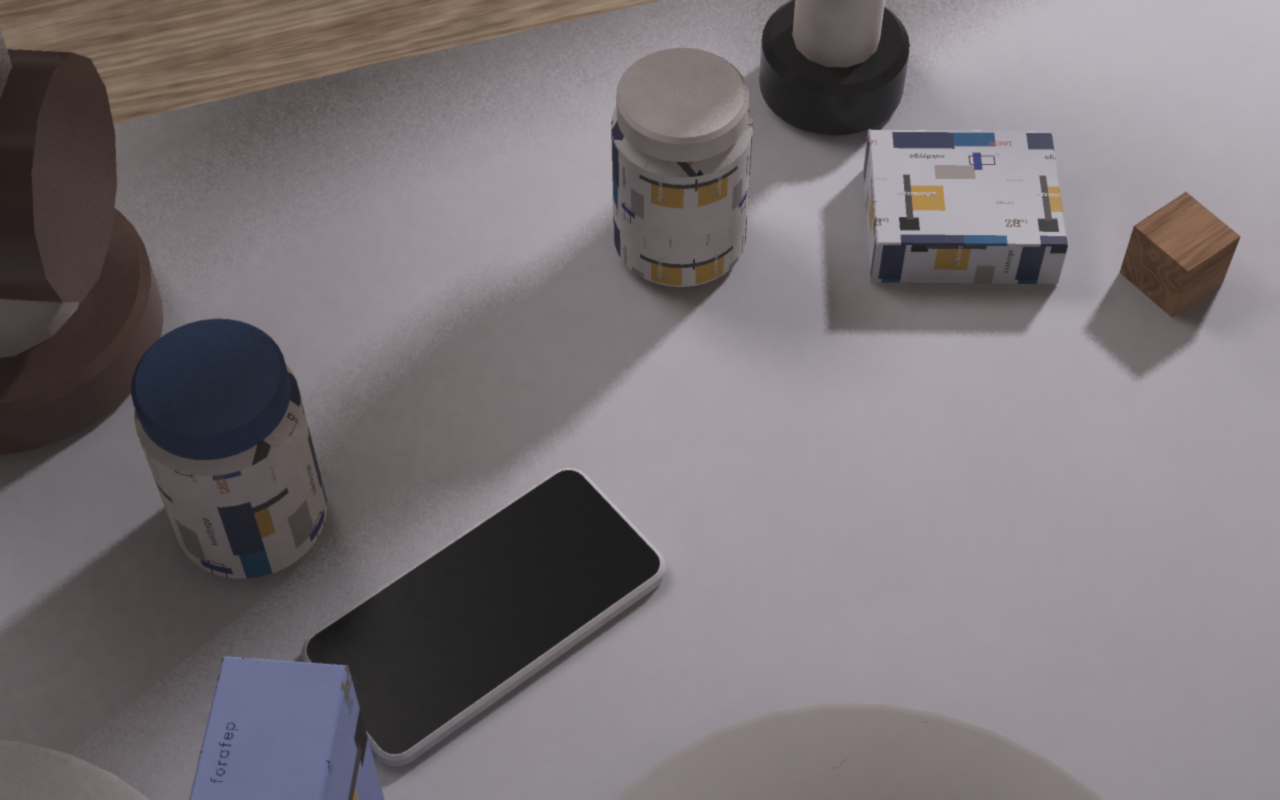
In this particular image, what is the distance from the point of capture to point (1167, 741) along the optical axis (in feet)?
2.510

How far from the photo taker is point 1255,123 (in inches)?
37.59

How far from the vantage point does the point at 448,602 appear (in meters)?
0.793

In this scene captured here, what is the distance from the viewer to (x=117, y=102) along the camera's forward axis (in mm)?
2002

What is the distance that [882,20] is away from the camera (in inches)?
37.30

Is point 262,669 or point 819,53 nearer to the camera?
point 262,669

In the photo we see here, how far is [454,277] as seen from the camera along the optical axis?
2.956 feet

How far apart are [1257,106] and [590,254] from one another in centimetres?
34.1

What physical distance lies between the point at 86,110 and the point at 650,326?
26.1 centimetres

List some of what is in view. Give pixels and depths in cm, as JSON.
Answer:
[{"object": "phone", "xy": [487, 612], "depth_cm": 79.0}]

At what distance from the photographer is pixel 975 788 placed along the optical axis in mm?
737

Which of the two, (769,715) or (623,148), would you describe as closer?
(769,715)

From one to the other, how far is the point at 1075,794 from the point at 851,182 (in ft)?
1.086

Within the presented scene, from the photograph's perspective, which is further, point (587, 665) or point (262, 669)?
point (587, 665)

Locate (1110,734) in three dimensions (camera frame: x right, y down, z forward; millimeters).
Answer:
(185, 132, 767)

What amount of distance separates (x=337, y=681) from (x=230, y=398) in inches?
6.77

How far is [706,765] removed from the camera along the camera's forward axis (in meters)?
0.737

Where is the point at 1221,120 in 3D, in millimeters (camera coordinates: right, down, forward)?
(285, -137, 956)
